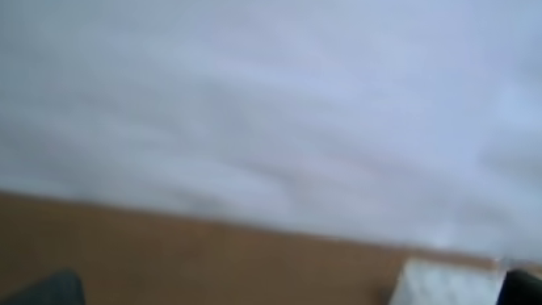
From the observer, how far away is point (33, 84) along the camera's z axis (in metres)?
0.558

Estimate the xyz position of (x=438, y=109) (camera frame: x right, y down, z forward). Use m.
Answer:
(0.219, -0.056, 0.541)

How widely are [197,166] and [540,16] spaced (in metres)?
0.470

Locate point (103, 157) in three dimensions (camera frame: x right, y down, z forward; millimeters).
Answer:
(-235, 6, 606)

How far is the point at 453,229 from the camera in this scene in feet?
2.086

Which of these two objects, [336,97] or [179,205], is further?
[179,205]

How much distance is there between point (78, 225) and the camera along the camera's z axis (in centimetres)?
59.2

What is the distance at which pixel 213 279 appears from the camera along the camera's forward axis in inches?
21.37

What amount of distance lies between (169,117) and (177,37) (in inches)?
4.33

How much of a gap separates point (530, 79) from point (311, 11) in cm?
28.7

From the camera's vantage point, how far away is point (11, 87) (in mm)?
561

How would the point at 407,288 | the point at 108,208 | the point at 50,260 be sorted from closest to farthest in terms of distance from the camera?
the point at 407,288 → the point at 50,260 → the point at 108,208

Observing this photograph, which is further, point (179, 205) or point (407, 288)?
point (179, 205)

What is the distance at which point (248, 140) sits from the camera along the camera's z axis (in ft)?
1.902

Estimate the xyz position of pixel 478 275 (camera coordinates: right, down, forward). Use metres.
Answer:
(0.239, 0.141, 0.481)

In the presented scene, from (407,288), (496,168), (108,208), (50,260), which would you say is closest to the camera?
(407,288)

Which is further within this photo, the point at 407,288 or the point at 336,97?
the point at 336,97

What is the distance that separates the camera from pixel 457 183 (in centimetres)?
59.6

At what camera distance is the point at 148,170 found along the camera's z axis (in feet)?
2.010

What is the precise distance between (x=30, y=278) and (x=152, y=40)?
31.3 cm

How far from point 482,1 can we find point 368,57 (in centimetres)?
14.1

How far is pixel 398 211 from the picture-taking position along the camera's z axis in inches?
24.60
